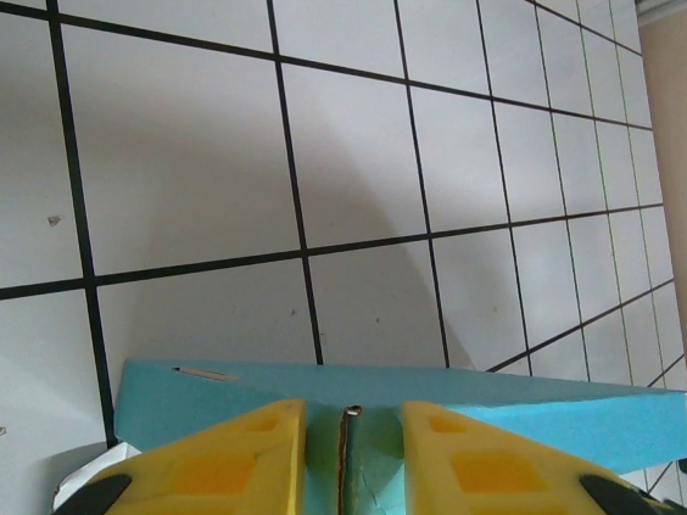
What's the camera depth reading for the spot at (373, 107)? 284 mm
What distance separates the spot at (420, 94) from the camera? 315 mm
Is it the case that the spot at (292, 357) lies farther from the camera than the spot at (104, 168)? Return a boolean. true
What's the as-the-crow-flies distance from the spot at (284, 332) to the spot at (104, 168)? 107 mm
